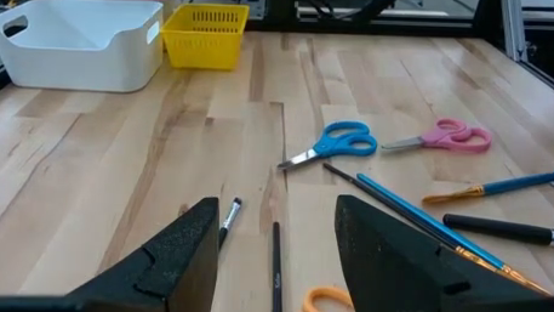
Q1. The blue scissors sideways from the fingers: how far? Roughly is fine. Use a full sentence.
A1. The left/right displacement of the blue scissors relative to the tool tip is 8 cm to the right.

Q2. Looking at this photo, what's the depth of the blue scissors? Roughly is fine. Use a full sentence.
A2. The depth of the blue scissors is 39 cm.

